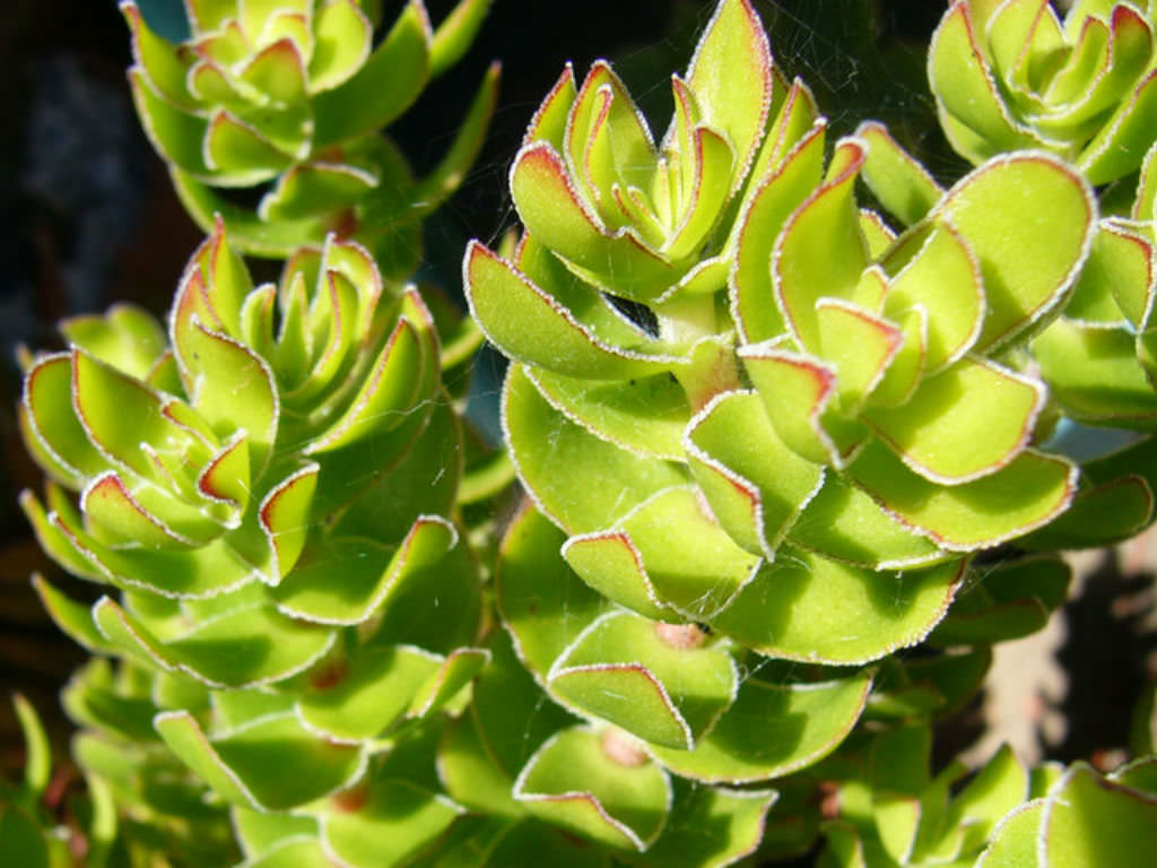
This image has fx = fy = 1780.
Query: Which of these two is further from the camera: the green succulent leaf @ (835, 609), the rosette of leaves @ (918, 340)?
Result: The green succulent leaf
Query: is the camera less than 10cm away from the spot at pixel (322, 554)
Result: No
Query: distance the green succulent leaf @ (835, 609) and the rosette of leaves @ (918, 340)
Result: Roughly 4cm
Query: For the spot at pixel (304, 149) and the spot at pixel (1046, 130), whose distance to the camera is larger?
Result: The spot at pixel (304, 149)
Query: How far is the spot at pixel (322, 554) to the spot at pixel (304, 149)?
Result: Roughly 7cm
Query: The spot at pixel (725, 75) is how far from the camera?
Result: Roughly 19cm
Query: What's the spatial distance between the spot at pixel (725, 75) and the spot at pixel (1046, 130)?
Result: Roughly 5cm
